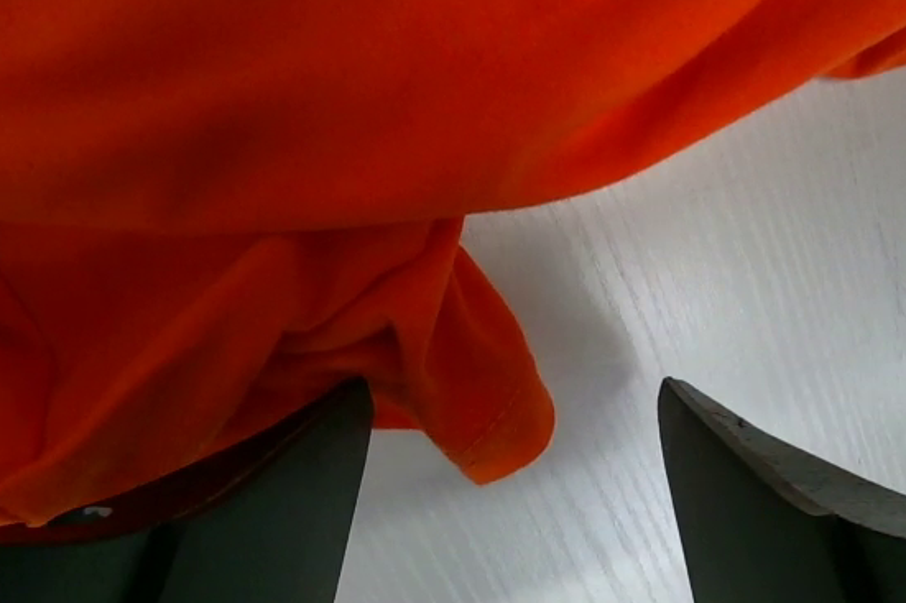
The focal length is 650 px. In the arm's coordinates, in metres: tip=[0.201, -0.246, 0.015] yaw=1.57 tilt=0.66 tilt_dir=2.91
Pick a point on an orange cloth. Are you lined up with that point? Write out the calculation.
Orange cloth: at (254, 114)
Where the gripper would land if it went straight down: (511, 395)
Error right in the image: about -0.047 m
Error up in the image: about 0.061 m
Image right, in the arm's axes = (cos(yaw), sin(yaw)) = (cos(1.57), sin(1.57)) = (0.001, 1.000)
Image up, in the arm's axes = (-sin(yaw), cos(yaw)) = (-1.000, 0.001)
Move = error right * image right + error up * image up = -0.047 * (0.001, 1.000) + 0.061 * (-1.000, 0.001) = (-0.061, -0.047) m
Goal = tip + move = (0.201, -0.246) + (-0.061, -0.047) = (0.140, -0.293) m
Length of the move = sqrt((-0.061)^2 + (-0.047)^2) = 0.077 m
Lined up (within 0.02 m)? 0.077 >= 0.02, so no
